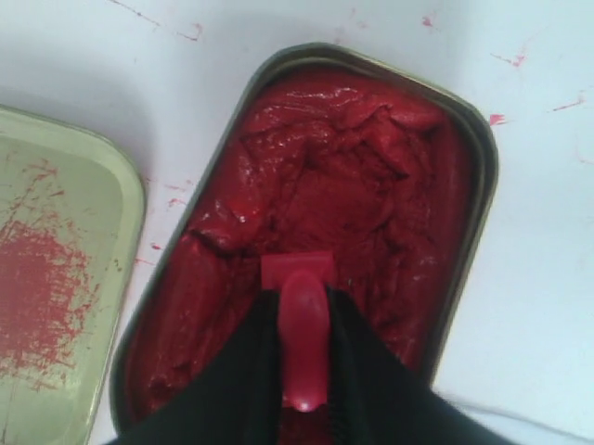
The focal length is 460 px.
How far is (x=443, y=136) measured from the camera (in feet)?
0.44

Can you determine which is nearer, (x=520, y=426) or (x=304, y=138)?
(x=304, y=138)

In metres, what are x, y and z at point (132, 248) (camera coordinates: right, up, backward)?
(-0.062, -0.018, -0.174)

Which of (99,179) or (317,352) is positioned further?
(99,179)

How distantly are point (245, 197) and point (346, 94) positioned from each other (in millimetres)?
43

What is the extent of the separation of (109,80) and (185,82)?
0.03 metres

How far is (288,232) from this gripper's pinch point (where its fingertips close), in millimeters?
25

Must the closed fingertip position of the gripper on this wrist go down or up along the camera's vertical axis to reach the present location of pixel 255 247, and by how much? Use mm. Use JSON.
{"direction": "up", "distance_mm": 19}

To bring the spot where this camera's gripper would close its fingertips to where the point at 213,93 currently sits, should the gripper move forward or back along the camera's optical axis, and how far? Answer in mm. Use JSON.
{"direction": "forward", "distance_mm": 53}

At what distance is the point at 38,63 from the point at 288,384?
150mm

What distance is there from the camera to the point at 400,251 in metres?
0.13

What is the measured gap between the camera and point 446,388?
7.23 inches

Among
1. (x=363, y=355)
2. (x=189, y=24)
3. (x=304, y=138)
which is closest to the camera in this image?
(x=363, y=355)

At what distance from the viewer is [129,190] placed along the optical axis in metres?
0.17

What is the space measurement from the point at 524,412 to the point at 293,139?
0.484ft

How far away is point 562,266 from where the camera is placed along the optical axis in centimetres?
18.1

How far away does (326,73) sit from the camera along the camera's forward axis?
5.46 inches

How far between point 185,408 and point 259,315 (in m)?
0.03

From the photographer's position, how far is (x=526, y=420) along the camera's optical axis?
0.18 metres

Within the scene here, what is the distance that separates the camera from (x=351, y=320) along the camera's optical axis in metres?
0.10

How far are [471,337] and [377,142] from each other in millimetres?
98

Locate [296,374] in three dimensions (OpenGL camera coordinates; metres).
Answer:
(0.000, -0.035, -0.092)

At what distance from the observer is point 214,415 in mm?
66

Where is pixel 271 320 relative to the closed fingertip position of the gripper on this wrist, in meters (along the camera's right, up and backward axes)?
(-0.007, 0.007, 0.022)

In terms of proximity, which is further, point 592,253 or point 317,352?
point 592,253

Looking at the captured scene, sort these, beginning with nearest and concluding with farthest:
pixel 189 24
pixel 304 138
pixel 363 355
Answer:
pixel 363 355
pixel 304 138
pixel 189 24

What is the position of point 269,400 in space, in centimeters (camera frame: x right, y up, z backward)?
(-0.5, -3.5, -8.1)
